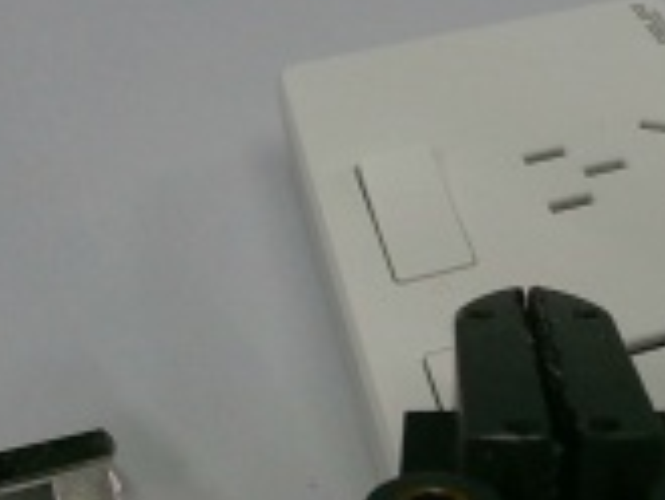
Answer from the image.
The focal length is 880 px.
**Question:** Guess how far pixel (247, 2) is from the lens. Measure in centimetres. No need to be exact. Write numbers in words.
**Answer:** Twenty-five centimetres

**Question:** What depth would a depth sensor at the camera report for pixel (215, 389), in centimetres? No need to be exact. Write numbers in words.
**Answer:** Sixteen centimetres

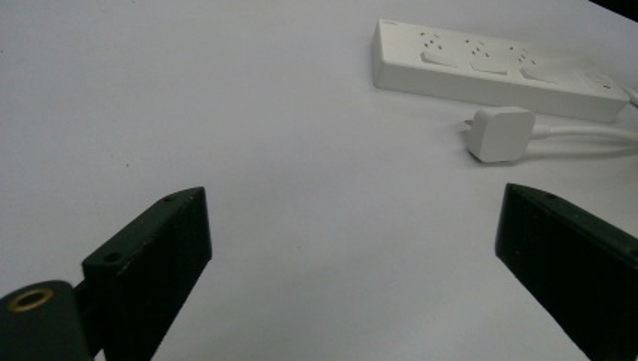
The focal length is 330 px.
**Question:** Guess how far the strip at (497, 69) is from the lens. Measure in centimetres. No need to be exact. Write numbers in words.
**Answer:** Twenty-eight centimetres

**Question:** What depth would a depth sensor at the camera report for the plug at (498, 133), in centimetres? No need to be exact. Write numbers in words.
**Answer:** Twenty-two centimetres

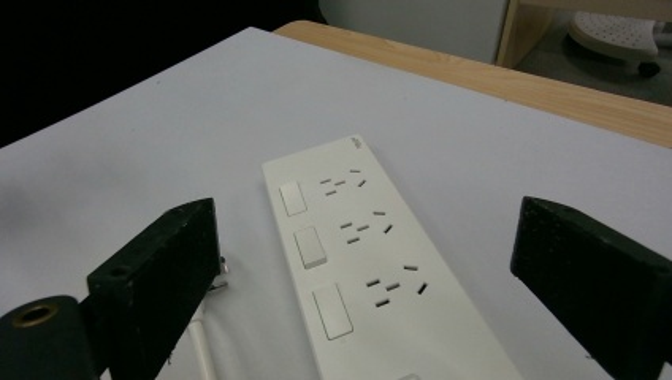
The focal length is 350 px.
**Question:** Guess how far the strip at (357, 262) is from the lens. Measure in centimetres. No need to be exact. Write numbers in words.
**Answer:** Twenty centimetres

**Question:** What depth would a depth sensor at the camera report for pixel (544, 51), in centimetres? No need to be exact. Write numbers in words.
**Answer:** One hundred fifty-seven centimetres

